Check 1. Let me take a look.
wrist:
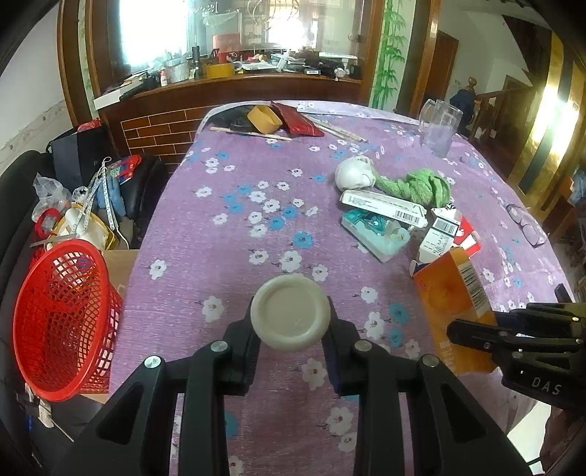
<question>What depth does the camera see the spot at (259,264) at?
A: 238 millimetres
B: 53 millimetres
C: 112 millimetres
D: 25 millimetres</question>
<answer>A</answer>
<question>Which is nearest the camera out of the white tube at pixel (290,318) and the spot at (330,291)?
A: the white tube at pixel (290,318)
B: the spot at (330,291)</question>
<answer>A</answer>
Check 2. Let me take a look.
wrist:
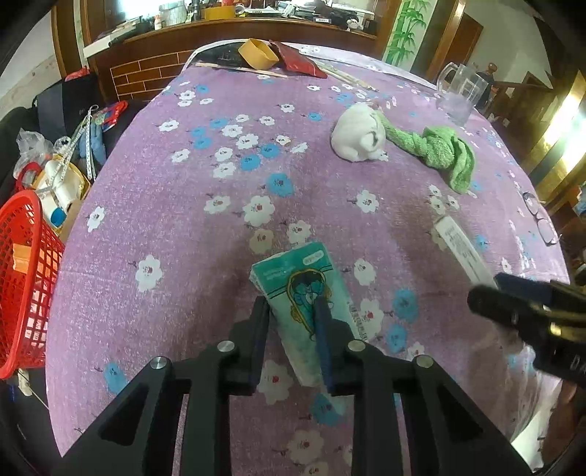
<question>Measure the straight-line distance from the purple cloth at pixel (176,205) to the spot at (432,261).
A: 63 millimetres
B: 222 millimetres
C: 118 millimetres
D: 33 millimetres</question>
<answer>B</answer>
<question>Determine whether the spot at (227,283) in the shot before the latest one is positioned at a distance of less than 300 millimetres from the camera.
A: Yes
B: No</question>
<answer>A</answer>
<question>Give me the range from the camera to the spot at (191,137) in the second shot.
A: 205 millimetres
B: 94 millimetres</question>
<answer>A</answer>
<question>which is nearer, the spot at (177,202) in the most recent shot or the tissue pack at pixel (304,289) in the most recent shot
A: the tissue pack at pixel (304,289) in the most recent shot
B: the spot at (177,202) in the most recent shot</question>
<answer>A</answer>
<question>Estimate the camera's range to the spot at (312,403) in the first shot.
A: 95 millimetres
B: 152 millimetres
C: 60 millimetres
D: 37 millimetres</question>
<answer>B</answer>
